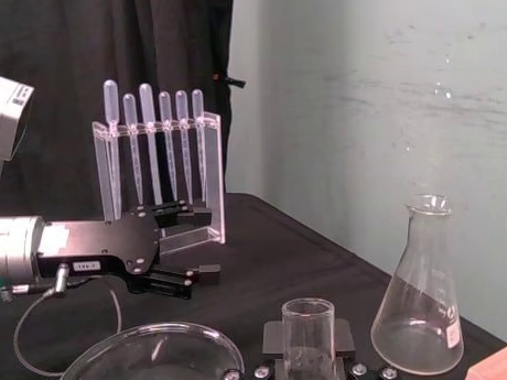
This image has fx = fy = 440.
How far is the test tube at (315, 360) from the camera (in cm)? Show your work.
Physical span ≈ 1.7 cm
Edges: (284, 361), (334, 360)
Span in pixels = √((334 - 284)² + (361 - 360)²) = 50 px
Distance from the camera = focal length · physical span / span in pixels = 440 · 1.7 / 50 = 15.0 cm
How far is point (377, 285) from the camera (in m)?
0.54
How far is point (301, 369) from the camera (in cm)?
14.5
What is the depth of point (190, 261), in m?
0.61
